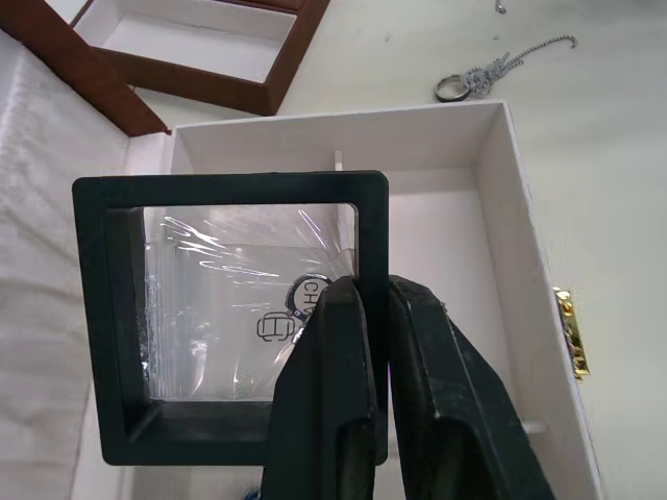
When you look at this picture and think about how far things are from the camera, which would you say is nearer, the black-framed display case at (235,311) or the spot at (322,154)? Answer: black-framed display case at (235,311)
